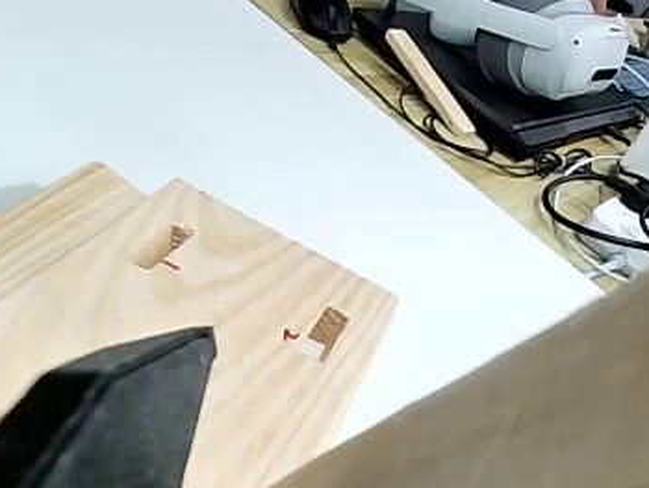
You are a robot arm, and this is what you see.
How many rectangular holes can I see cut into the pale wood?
There are two rectangular holes visible in the wood.

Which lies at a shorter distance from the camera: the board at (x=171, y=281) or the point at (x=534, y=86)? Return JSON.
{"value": "board at (x=171, y=281)"}

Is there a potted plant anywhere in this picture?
No, there is no potted plant in view.

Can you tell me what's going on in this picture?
Pale wooden pieces with cut-outs and red markings lie on a white surface, with a black gripper part in the foreground and cables and a grey and white device in the background.

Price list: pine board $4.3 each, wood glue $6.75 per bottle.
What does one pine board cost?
One pine board costs $4.3.

